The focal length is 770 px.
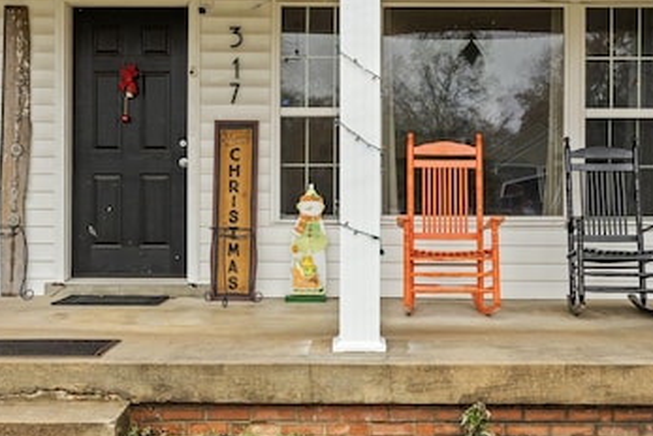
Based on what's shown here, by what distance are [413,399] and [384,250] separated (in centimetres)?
198

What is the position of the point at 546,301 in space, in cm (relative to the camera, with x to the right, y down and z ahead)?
(146, 55, 511)

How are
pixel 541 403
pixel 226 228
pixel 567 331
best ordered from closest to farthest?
1. pixel 541 403
2. pixel 567 331
3. pixel 226 228

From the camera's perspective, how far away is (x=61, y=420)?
3.19 metres

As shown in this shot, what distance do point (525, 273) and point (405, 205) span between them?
0.94m

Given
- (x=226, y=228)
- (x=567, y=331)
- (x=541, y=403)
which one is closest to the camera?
(x=541, y=403)

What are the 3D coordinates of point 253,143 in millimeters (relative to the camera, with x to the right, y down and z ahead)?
(-498, -508, 5259)

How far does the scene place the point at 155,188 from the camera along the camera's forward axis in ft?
17.7

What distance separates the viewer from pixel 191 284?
5313mm

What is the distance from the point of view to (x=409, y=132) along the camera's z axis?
529cm

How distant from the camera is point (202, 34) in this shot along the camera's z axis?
528 cm

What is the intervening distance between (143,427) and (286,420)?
621mm

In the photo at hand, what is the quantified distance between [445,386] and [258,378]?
804mm

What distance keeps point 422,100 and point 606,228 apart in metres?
1.50

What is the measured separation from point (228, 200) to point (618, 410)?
2869mm

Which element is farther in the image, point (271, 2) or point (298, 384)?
point (271, 2)

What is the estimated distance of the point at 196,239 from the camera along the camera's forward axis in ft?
17.4

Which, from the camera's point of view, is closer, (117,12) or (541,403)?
(541,403)

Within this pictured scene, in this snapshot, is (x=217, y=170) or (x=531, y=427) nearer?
(x=531, y=427)

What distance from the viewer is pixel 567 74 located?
5.19 meters

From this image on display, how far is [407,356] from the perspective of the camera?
3.51 meters

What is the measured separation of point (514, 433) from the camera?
3409mm

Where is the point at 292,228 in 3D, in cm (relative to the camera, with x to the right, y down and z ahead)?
(-23, 7, 531)
